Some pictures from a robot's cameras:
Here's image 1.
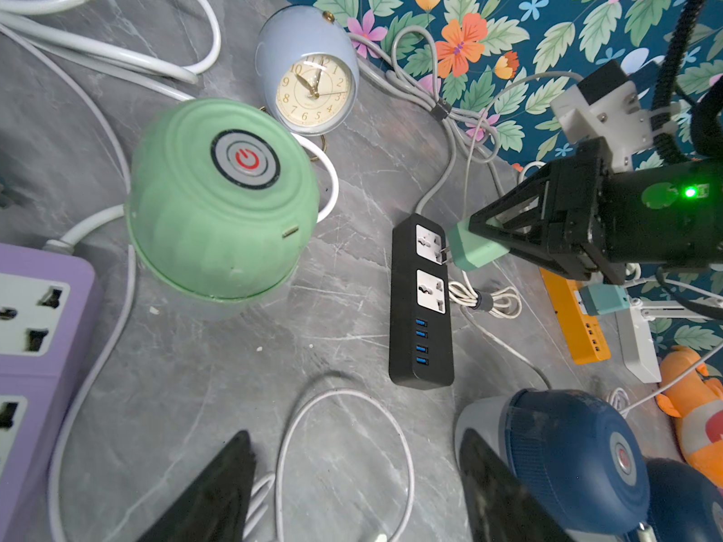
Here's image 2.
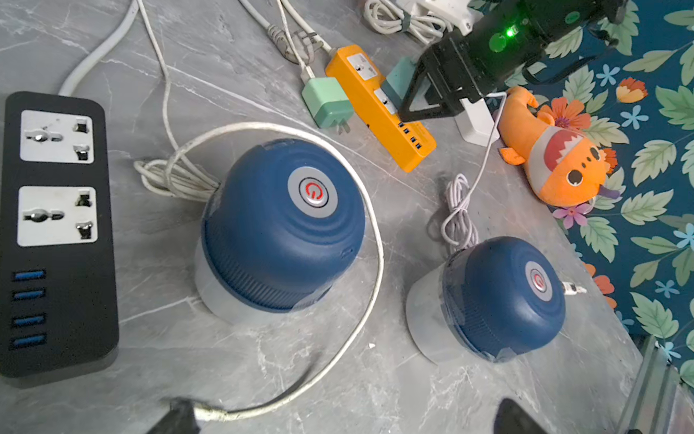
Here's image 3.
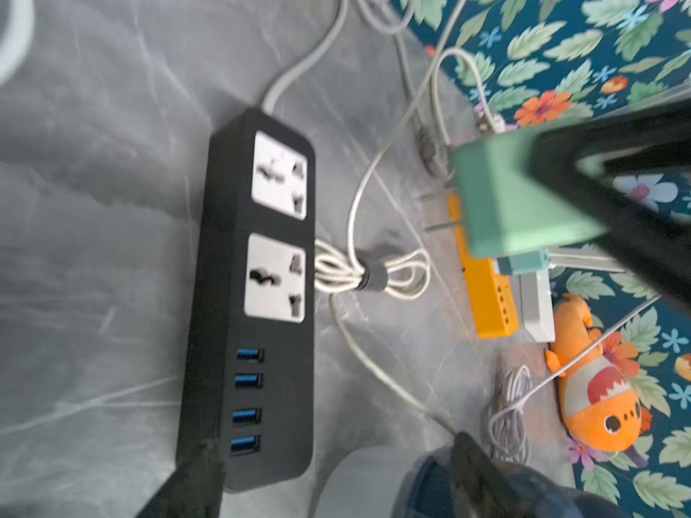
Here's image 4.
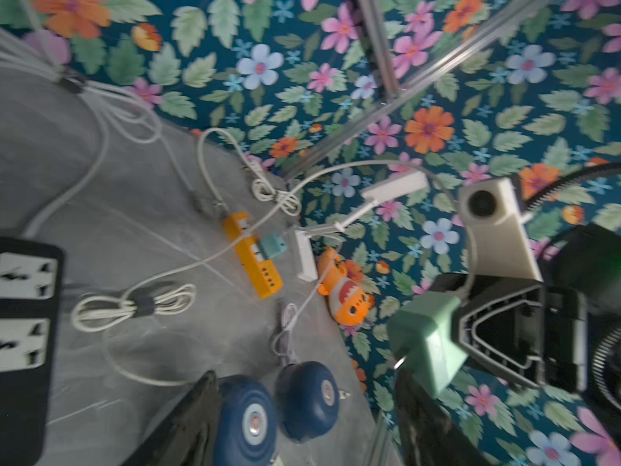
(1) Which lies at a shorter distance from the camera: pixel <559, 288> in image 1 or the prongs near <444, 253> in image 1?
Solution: the prongs near <444, 253> in image 1
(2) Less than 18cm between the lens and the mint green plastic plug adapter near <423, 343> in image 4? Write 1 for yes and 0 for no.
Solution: 1
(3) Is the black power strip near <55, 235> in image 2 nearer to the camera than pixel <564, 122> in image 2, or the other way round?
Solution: the black power strip near <55, 235> in image 2
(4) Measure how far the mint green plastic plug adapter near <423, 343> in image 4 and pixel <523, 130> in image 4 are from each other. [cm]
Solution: 72.2cm
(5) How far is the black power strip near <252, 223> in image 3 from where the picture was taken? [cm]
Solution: 16.2cm
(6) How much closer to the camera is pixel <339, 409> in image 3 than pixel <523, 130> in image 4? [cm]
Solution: 39.9cm
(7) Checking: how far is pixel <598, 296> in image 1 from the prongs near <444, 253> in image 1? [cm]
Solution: 28.4cm
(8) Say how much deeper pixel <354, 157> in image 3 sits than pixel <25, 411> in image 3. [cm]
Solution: 16.8cm
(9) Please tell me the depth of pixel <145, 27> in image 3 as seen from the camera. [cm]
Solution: 17.2cm
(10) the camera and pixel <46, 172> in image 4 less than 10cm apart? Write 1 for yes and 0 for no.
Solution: 0
